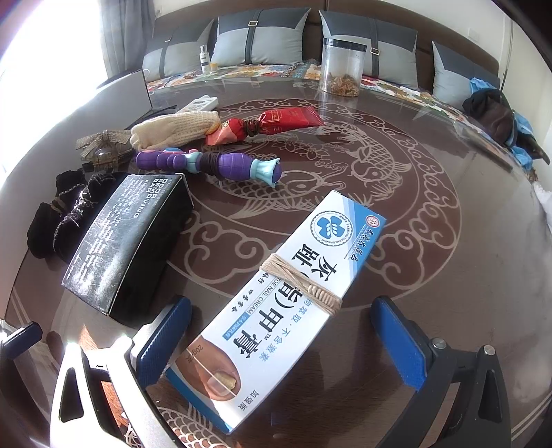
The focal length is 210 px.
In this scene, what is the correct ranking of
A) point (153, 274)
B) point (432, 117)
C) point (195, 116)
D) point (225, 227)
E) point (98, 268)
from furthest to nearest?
point (432, 117), point (195, 116), point (225, 227), point (153, 274), point (98, 268)

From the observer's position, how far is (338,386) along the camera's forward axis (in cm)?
8.6

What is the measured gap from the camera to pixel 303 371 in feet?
0.30

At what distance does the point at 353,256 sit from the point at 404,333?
4.7 centimetres

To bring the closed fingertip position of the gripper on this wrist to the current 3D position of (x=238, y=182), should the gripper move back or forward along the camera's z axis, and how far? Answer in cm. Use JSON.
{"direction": "forward", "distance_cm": 4.3}

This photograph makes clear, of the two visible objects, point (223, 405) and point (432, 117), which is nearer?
point (223, 405)

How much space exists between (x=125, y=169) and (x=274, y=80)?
380 millimetres

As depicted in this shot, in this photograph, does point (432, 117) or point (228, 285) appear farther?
point (432, 117)

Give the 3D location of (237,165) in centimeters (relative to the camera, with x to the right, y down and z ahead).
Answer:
(-3.1, -5.3, 15.0)

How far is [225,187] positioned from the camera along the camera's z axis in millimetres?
168

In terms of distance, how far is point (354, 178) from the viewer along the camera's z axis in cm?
17.5

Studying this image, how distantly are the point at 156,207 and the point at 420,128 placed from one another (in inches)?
15.10

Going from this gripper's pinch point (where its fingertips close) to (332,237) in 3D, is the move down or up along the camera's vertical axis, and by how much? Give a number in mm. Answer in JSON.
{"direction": "up", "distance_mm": 36}

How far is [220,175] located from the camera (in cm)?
15.8

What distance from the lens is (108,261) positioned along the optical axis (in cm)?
8.8

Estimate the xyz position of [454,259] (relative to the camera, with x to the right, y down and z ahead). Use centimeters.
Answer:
(13.9, 1.8, 12.6)

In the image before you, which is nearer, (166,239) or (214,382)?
(214,382)

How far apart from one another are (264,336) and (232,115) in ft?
0.93

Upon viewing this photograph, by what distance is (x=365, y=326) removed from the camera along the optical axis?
10.4cm

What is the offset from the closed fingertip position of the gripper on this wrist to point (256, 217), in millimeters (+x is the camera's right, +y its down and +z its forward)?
(-17, -50, 20)

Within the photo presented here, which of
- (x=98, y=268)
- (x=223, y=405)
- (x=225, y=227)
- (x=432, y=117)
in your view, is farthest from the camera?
(x=432, y=117)

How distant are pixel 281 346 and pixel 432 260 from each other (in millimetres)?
124

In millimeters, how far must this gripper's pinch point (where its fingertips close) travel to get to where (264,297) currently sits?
39

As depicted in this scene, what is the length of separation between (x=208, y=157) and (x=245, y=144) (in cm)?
6.7

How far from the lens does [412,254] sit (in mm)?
130

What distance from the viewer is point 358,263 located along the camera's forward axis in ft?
0.33

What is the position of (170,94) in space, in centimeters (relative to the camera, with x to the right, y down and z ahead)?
(-27.0, -35.1, 38.8)
